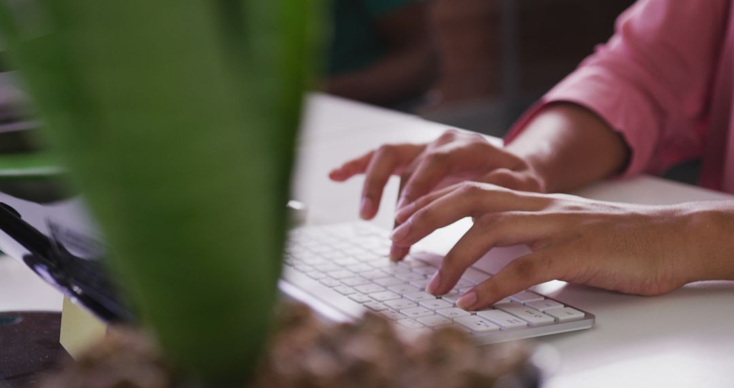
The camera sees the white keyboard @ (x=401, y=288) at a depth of 76.8 centimetres.
